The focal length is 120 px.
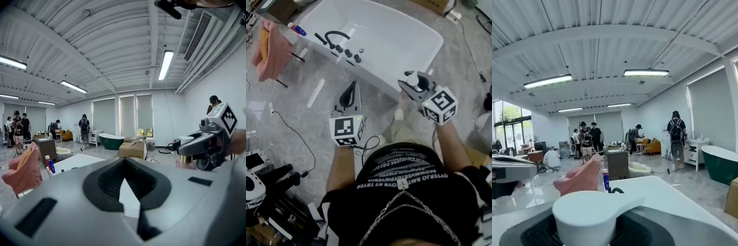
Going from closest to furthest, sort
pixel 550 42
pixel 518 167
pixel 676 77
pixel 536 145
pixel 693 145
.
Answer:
pixel 518 167 → pixel 550 42 → pixel 693 145 → pixel 676 77 → pixel 536 145

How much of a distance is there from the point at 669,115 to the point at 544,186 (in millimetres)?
5096

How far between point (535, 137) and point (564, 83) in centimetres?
330.2

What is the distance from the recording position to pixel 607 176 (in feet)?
3.967

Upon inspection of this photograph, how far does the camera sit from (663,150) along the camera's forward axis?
15.939 feet

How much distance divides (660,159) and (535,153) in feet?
16.530

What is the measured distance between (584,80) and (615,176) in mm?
2908

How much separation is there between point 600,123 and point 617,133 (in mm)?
959

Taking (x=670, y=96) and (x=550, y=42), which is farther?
(x=670, y=96)

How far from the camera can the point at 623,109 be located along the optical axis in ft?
19.185

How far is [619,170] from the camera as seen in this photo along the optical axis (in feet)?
8.247

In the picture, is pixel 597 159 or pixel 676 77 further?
pixel 676 77

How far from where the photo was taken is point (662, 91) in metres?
4.963

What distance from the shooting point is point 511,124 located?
4.536m

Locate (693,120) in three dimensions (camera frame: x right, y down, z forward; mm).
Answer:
(2578, -160, 3694)

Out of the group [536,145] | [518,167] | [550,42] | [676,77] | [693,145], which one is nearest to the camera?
[518,167]

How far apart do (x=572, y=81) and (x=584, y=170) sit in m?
2.951

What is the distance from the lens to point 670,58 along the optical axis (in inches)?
114.95

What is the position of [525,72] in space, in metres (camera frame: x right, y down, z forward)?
(-2.047, -1.339, 2.255)

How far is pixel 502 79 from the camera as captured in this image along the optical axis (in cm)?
212.2

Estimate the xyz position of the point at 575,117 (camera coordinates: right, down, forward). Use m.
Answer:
(-1.878, -0.312, 5.338)

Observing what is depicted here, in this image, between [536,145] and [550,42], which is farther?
[536,145]

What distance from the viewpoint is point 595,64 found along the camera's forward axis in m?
2.835
